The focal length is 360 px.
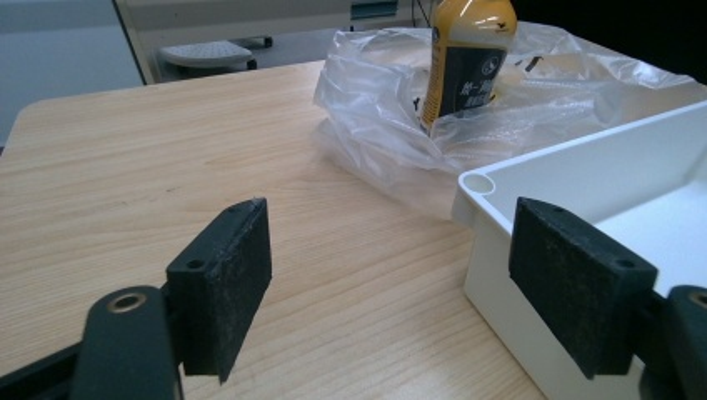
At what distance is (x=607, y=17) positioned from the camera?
48.56 inches

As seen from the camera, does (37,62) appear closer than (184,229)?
No

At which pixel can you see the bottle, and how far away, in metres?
(462,57), 0.251 metres

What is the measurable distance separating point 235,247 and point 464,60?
23.0cm

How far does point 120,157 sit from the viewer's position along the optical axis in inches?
12.76

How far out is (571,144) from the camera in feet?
0.703

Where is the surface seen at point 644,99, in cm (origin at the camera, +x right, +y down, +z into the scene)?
(26.0, -9.1, 32.1)

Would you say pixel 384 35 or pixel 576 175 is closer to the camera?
pixel 576 175

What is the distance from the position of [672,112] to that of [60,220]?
1.467ft

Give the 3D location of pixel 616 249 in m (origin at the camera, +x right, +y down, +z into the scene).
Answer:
(0.053, 0.010, 0.073)

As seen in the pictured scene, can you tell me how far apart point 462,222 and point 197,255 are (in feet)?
0.503

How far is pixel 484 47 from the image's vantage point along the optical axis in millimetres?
244

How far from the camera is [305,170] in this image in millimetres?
319

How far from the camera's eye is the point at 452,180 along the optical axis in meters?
0.220

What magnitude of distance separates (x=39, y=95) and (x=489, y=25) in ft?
4.772

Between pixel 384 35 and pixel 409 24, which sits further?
pixel 409 24

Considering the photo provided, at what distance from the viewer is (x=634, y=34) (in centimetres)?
117.1

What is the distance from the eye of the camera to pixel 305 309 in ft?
0.725
